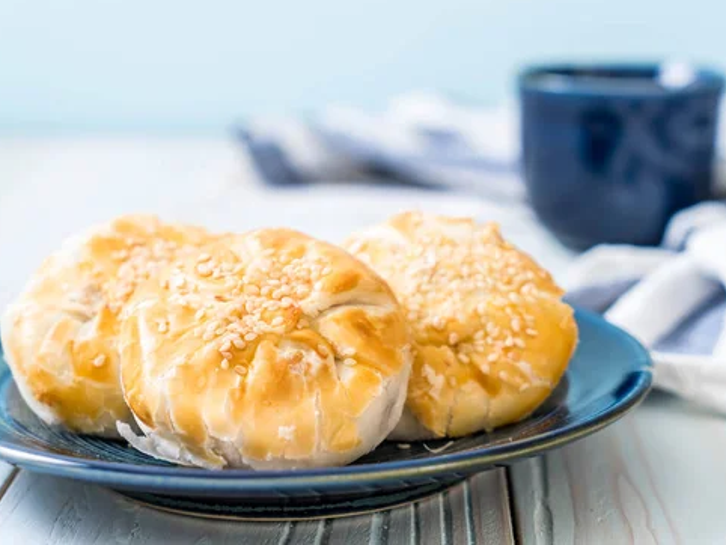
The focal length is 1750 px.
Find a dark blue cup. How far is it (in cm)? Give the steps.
Pixel: (616, 148)
Endpoints: (524, 179), (717, 112)
Span in the image = sqrt((717 - 524)^2 + (179 - 112)^2) = 204 px
Physical span ≈ 7.3 cm
Distance from the camera = focal length * physical span / span in the image = 1750 * 7.3 / 204 = 62.6 cm
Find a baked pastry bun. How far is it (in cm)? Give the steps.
Pixel: (264, 356)
Endpoints: (122, 368), (408, 347)
Span in the image = sqrt((408 - 122)^2 + (368 - 347)^2) = 287 px
Physical span ≈ 6.3 cm
Distance from the camera = focal length * physical span / span in the image = 1750 * 6.3 / 287 = 38.4 cm
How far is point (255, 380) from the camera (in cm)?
37.5
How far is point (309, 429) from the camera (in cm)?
37.2
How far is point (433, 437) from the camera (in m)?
0.40
